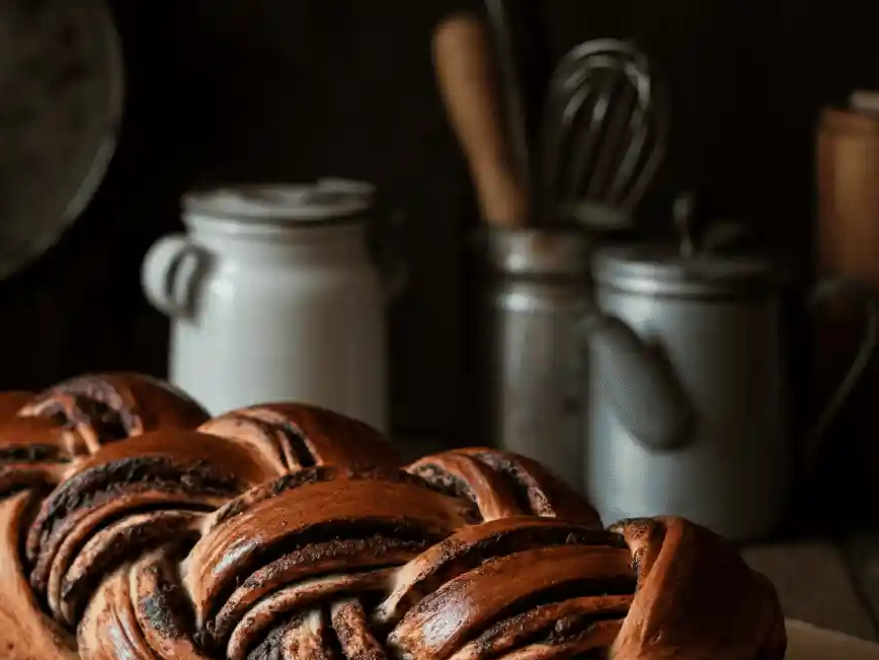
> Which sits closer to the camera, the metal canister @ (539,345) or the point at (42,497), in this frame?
point at (42,497)
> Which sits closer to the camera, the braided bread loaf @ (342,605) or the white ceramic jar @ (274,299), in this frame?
braided bread loaf
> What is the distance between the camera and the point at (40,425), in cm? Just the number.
108.2
